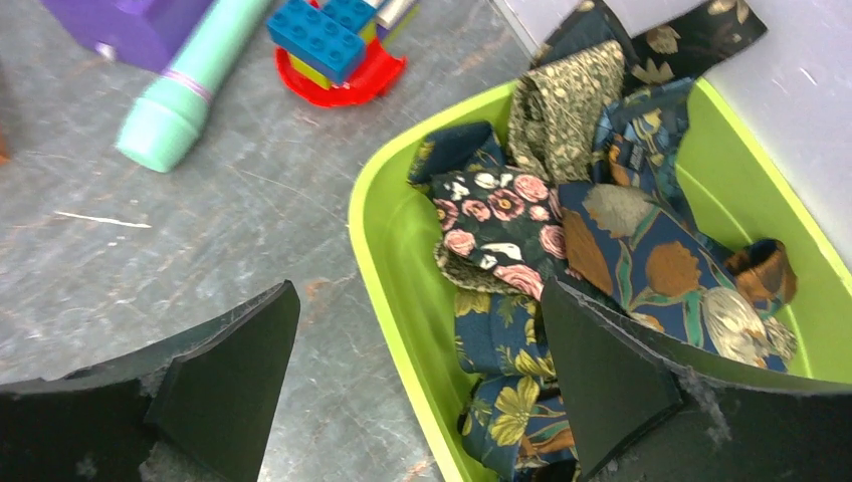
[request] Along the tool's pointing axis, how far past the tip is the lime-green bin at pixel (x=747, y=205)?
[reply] 13.4 cm
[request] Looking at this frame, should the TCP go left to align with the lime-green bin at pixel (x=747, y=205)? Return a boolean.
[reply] false
